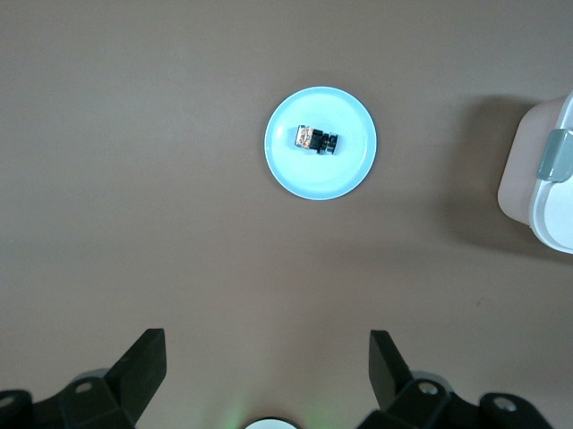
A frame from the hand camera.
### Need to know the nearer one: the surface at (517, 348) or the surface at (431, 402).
the surface at (431, 402)

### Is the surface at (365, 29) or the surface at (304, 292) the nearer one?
the surface at (365, 29)

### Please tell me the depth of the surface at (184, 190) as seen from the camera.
61.9 centimetres

